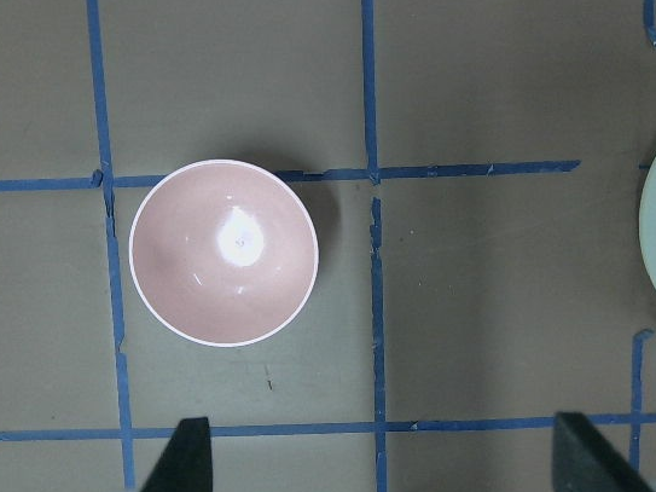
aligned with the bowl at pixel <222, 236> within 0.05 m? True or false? false
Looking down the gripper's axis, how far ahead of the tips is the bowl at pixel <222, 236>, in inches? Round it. 14 in
